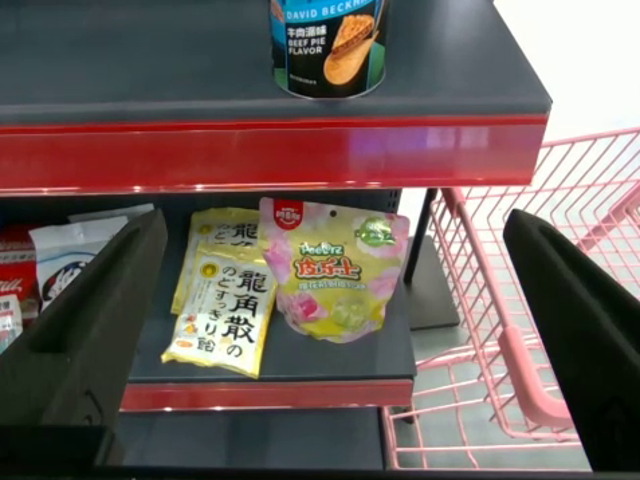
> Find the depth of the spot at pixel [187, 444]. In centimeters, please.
~89.8 cm
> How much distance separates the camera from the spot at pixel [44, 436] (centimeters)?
~6.0 cm
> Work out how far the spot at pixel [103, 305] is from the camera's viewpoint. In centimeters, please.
~8.7 cm
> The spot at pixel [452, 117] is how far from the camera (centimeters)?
~25.3 cm
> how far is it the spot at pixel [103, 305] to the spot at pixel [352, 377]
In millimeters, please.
~539 mm
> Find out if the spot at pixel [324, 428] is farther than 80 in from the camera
no
